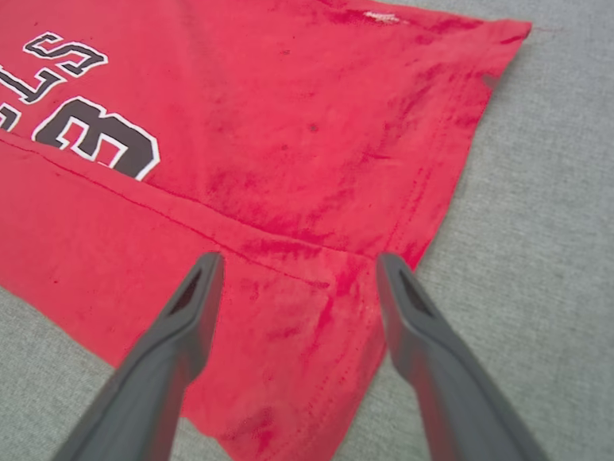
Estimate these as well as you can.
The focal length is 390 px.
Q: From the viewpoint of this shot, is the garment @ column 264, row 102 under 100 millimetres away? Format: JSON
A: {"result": false}
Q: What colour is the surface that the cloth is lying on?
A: The surface under the cloth is grey.
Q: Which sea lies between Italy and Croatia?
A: The Adriatic Sea
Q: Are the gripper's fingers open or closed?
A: Open
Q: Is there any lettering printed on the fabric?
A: Yes, there are some printed characters on the fabric at the left.
